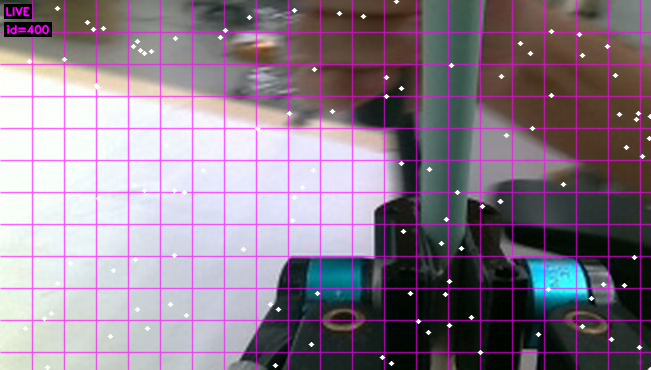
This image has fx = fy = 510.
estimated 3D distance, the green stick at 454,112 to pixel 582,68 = 0.196m
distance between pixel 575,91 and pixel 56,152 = 0.394m
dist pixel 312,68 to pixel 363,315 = 0.119m
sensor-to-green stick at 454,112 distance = 0.076m
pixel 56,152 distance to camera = 0.438m
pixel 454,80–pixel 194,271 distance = 0.283m
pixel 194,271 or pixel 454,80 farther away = pixel 194,271
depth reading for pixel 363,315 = 0.070m
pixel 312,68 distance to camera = 0.174m
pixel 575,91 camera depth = 0.240m
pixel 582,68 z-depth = 0.235m
